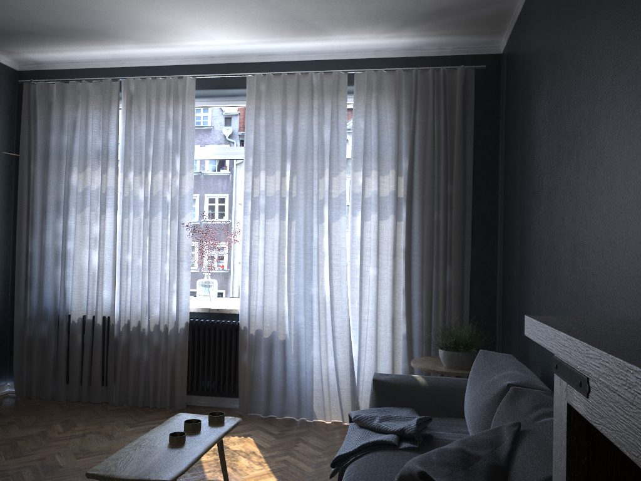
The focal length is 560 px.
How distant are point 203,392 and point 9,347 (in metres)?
1.89

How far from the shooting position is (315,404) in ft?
14.4

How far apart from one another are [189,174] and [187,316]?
1.19m

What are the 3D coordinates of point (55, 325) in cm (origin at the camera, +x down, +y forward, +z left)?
(66, 482, 230)

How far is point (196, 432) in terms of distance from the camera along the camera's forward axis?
228cm

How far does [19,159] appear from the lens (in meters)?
4.87

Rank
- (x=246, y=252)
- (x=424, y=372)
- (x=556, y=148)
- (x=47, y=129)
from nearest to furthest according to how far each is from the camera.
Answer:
1. (x=556, y=148)
2. (x=424, y=372)
3. (x=246, y=252)
4. (x=47, y=129)

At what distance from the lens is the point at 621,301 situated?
183 centimetres

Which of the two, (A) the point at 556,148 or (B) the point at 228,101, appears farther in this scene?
(B) the point at 228,101

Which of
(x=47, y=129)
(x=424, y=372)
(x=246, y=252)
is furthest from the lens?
(x=47, y=129)

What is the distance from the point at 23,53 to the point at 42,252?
5.70 feet

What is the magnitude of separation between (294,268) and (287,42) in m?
1.81

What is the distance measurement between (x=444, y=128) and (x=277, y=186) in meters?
1.39

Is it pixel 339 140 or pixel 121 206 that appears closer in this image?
pixel 339 140

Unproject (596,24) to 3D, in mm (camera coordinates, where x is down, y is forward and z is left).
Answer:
(-865, 2140, -1063)

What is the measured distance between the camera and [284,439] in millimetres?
3903

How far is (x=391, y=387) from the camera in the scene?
3171mm

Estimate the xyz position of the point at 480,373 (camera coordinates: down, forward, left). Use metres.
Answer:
(0.61, 2.74, -0.79)

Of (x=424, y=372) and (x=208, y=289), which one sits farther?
(x=208, y=289)

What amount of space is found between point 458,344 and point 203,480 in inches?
68.9

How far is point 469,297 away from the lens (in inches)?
168

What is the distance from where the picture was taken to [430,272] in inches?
168

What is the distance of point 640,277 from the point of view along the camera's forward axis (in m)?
1.68
